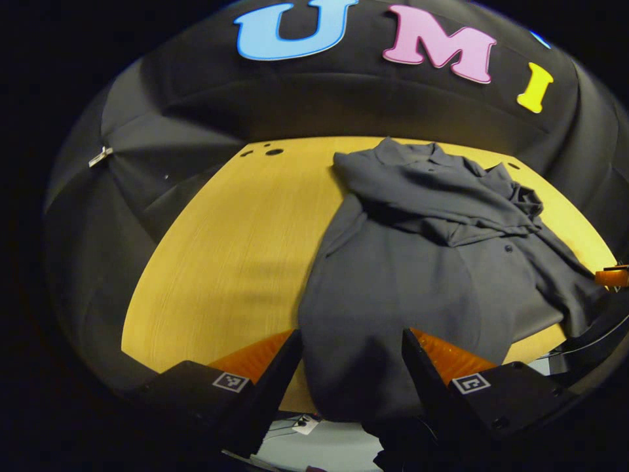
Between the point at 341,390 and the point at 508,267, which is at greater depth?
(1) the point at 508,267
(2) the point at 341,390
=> (1)
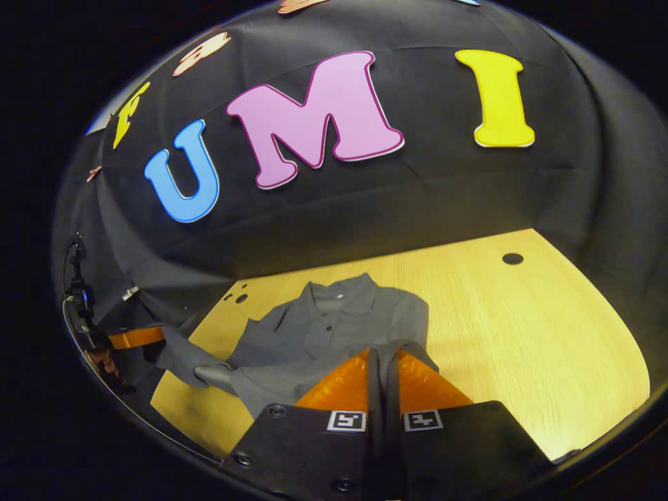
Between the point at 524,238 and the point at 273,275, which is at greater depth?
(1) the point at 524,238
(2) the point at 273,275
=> (2)
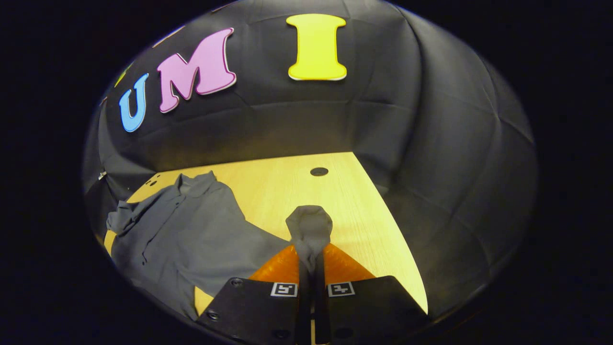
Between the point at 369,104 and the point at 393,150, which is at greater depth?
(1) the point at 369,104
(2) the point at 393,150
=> (2)
